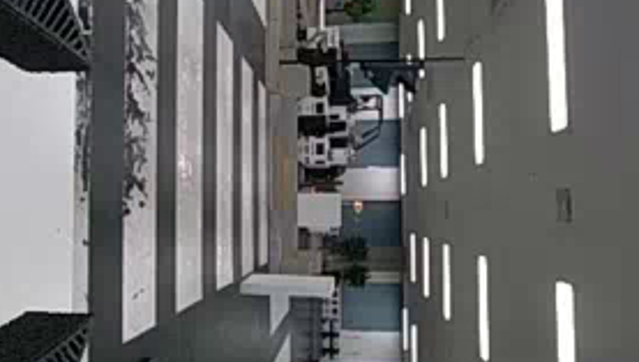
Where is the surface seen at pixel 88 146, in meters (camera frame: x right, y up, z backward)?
(-0.976, 0.147, -2.027)

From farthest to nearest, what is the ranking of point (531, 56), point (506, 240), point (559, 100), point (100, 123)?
point (506, 240)
point (531, 56)
point (559, 100)
point (100, 123)

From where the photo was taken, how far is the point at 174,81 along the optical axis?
309.4 cm

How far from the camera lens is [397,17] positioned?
1324.0 cm

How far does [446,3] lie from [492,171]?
147.64 inches

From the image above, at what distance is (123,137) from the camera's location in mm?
2361

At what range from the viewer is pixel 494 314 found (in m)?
5.830

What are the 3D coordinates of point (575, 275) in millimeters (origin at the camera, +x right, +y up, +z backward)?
(1830, -686, -3791)

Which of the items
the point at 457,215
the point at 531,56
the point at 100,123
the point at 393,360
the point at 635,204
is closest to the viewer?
the point at 100,123

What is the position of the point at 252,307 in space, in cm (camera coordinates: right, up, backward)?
(-74.2, -138.8, -540.8)

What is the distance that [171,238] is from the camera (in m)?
2.983

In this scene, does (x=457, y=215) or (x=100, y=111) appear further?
(x=457, y=215)

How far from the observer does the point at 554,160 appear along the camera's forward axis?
13.719 feet

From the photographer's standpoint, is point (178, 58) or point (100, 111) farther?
point (178, 58)

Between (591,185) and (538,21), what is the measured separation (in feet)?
5.582

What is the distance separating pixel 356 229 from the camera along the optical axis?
13.782m

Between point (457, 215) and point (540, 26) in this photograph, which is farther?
point (457, 215)

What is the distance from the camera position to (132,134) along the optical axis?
2.461 metres

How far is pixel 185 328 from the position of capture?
126.29 inches

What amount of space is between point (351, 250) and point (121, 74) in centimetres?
1187.4

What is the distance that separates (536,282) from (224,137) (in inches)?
117.80

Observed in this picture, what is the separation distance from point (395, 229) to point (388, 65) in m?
7.711

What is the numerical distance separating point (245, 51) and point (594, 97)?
3233mm
